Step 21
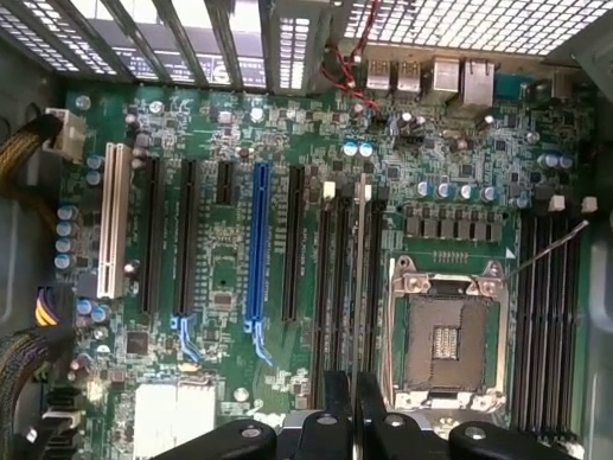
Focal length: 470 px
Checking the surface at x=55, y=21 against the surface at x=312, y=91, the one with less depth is the surface at x=55, y=21.
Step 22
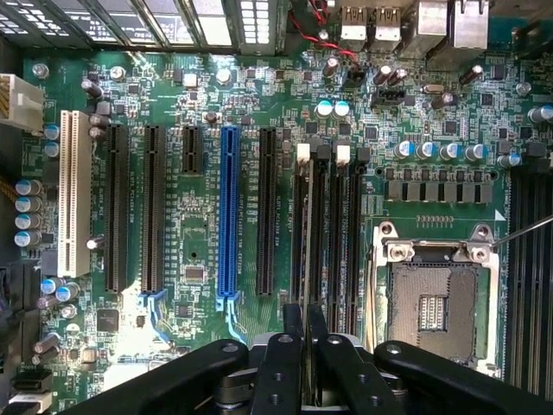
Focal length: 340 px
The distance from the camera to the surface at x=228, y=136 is 179 mm.
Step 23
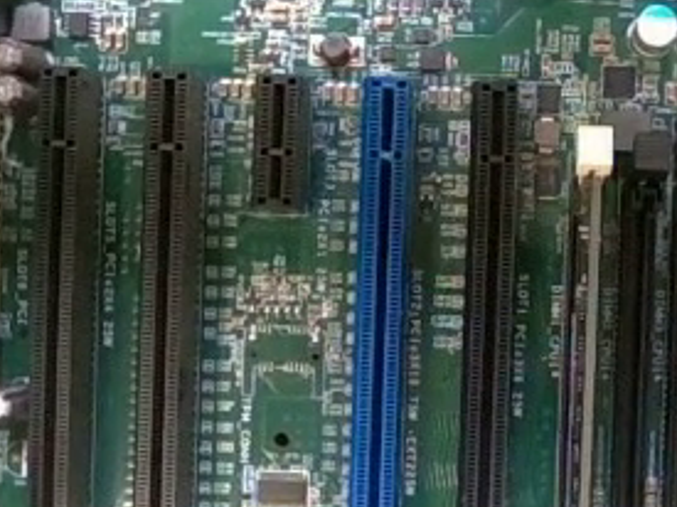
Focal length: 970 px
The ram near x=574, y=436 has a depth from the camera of 184 mm.
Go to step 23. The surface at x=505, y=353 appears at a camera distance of 183 mm.
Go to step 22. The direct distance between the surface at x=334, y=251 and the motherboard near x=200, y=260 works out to 75 mm.
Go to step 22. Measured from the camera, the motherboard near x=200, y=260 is 190 mm away.
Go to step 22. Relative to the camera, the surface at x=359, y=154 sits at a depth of 172 mm.
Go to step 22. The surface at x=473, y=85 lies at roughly 193 mm from the camera.
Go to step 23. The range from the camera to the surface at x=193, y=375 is 196 mm.
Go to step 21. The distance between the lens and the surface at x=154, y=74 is 260 mm.
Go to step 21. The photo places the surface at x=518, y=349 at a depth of 279 mm.
